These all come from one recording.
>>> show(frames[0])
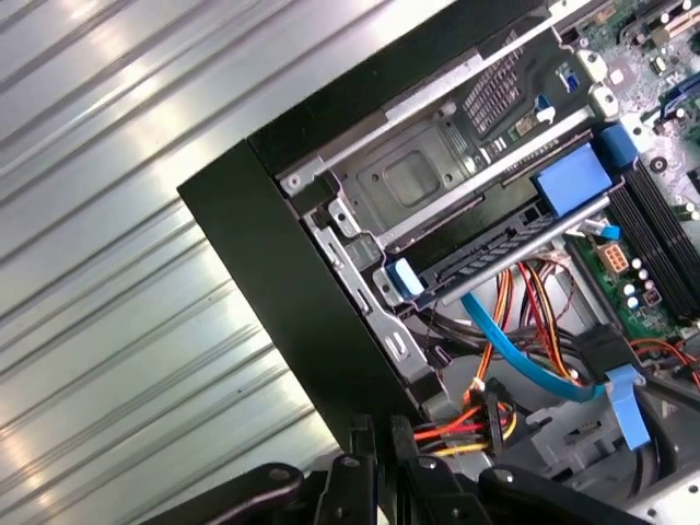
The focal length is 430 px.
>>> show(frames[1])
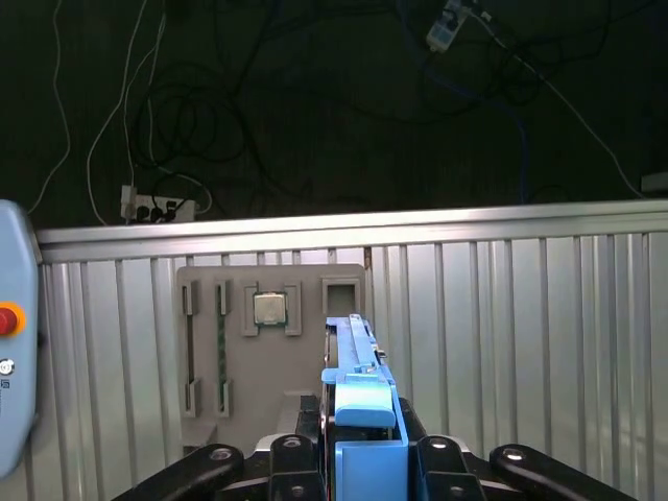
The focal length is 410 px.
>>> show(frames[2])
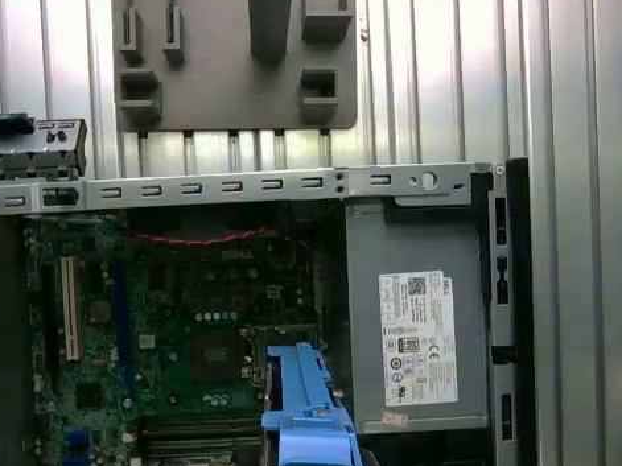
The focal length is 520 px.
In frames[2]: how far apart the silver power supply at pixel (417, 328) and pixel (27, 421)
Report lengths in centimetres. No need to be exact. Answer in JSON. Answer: {"result_cm": 33}
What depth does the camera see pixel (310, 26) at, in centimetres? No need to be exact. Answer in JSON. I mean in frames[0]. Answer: {"result_cm": 34}
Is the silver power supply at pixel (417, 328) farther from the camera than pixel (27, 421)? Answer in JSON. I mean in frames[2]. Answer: {"result": false}
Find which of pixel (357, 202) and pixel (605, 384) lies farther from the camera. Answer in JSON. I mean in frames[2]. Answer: {"result": "pixel (605, 384)"}
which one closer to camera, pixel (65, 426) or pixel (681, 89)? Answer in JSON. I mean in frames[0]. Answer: {"result": "pixel (681, 89)"}
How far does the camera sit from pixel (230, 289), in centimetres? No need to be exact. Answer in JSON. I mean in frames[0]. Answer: {"result_cm": 35}
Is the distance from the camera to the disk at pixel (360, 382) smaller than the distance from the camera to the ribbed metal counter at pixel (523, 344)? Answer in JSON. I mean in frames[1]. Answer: {"result": true}
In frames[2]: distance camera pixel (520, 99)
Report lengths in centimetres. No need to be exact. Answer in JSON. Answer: {"result_cm": 48}
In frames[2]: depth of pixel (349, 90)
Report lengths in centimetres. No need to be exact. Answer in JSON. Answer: {"result_cm": 47}
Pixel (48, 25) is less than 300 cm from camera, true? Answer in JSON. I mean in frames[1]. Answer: {"result": true}
